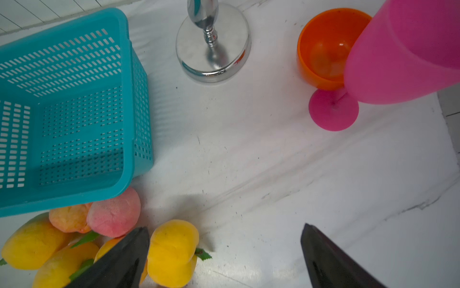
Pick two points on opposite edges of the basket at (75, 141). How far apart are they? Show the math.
Actual span ≈ 25.7 cm
Edges: (64, 23), (77, 203)
Span in the image = √((77 − 64)² + (203 − 23)²) = 180 px
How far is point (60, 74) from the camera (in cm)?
31.6
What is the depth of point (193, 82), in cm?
32.0
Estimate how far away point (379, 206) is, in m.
0.235
